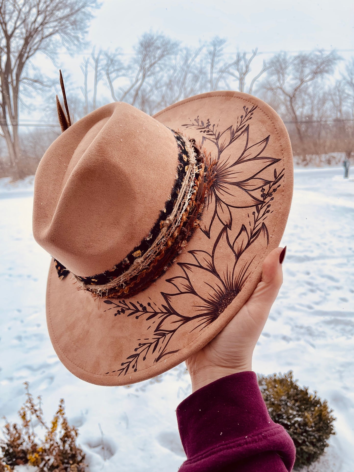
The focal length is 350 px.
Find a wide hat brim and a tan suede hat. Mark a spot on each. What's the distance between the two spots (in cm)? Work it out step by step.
Wide hat brim: at (202, 259), depth ≈ 36.4 cm
Tan suede hat: at (158, 228), depth ≈ 34.8 cm
Difference across the image ≈ 5.5 cm
Depth difference = 36.4 − 34.8 = 1.6 cm
Distance = √(difference across the image² + depth difference²) = √(5.5² + 1.6²) = 5.7 cm
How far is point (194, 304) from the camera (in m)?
0.35
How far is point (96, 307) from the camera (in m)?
0.44
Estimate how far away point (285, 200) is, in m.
0.35
